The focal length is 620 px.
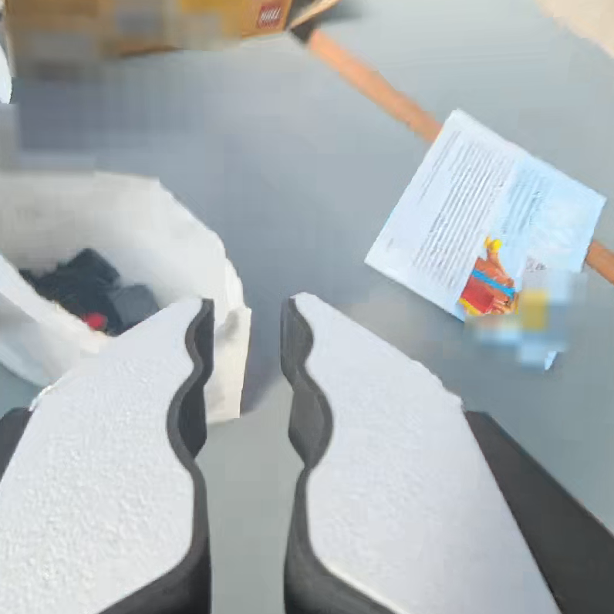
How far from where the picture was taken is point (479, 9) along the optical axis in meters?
0.449

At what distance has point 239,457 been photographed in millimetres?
251

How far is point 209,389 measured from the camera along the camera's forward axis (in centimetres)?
23.0

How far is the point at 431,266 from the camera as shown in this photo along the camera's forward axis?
1.052ft

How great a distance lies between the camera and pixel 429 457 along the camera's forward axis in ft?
0.285

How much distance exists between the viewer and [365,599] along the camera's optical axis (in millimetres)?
66

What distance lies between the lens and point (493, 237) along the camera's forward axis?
1.137ft

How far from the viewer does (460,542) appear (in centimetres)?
7.4

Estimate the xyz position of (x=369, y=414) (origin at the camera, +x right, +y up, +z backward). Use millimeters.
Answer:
(9, -17, -94)

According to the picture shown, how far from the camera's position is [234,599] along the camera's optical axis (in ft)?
0.732

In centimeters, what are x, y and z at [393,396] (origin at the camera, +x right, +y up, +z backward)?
(1.3, -1.5, -9.9)
